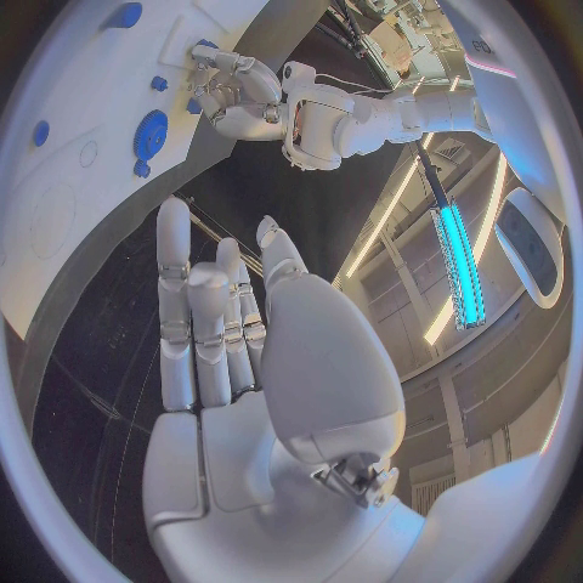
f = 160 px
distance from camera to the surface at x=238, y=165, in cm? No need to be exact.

95 cm

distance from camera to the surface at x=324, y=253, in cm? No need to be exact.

140 cm

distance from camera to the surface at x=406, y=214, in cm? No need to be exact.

280 cm

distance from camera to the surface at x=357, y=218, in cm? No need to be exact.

132 cm

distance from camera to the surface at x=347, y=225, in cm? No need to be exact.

133 cm

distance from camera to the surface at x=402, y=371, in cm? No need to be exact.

195 cm

